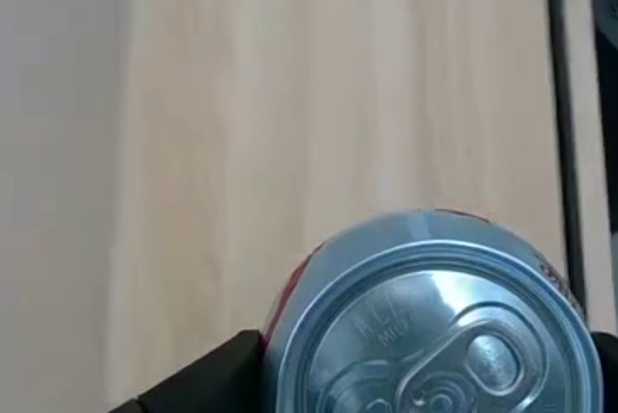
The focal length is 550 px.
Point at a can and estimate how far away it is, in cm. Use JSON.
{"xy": [432, 367], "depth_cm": 9.3}
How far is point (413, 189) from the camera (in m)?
0.250
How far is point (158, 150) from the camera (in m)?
0.244
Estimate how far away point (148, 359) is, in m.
0.222
